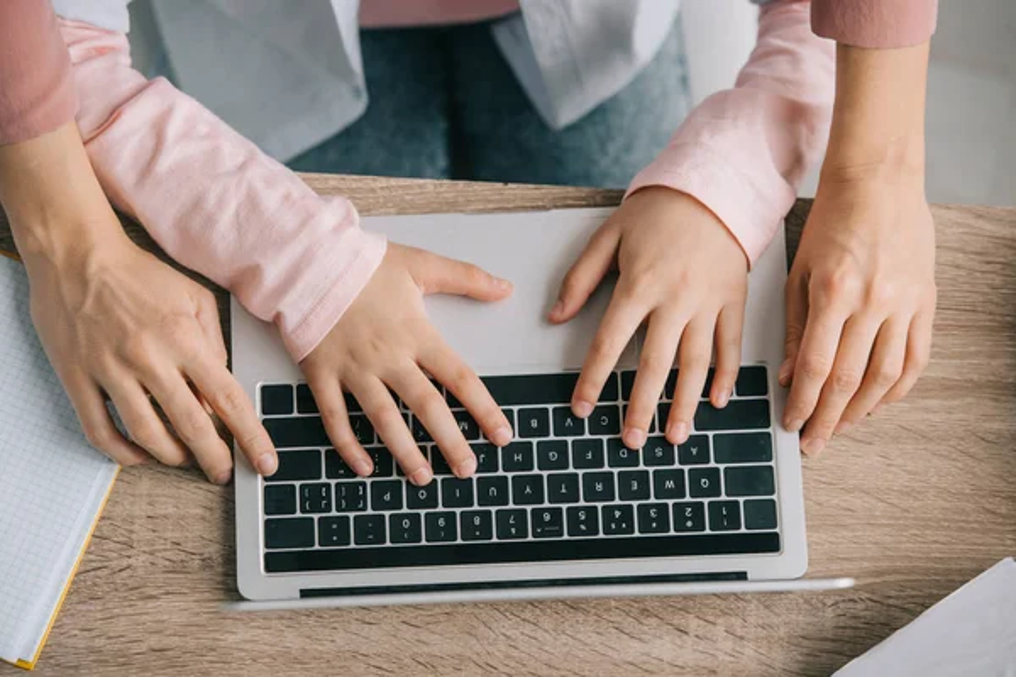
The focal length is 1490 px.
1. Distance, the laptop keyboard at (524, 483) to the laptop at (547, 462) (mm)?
17 mm
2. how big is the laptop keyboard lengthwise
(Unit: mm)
272 mm
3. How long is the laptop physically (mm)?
299 mm
